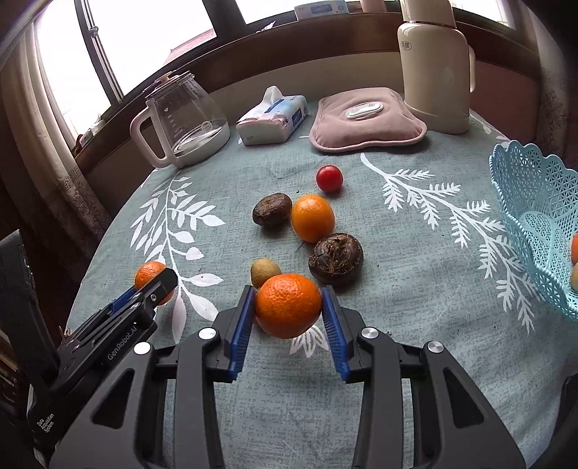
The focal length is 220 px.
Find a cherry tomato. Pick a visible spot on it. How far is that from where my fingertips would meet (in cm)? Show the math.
Where the fingertips would meet: at (288, 298), depth: about 12.9 cm
Cherry tomato: at (329, 178), depth: about 22.4 cm
Forward = object depth - fingertip depth = 22.4 - 12.9 = 9.5 cm
Right of the fingertips: about 4.4 cm
Down from the fingertips: about -9.8 cm
Straight-line distance = sqrt(forward^2 + right^2 + down^2) = sqrt(9.5^2 + 4.4^2 + (-9.8)^2) = 14.3 cm
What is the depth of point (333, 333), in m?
0.086
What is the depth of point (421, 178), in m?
0.206
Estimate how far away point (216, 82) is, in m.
0.466
